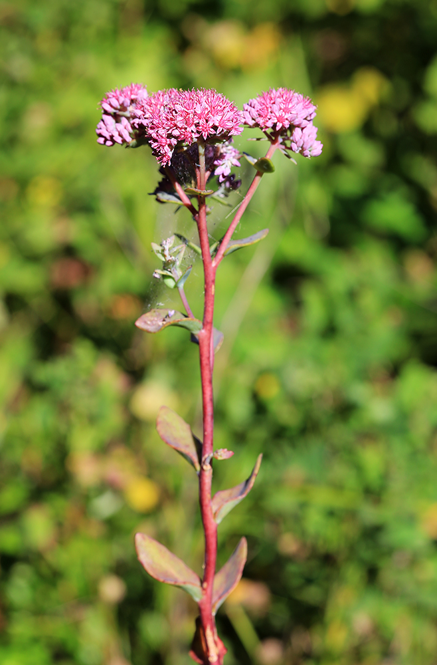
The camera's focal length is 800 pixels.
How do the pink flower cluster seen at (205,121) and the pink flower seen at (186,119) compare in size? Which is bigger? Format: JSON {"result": "pink flower cluster"}
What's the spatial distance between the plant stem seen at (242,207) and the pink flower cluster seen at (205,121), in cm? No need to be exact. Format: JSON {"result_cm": 4}
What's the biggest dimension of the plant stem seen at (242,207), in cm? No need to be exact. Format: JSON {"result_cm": 6}
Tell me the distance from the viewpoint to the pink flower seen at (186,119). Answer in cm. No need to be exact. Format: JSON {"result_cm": 31}
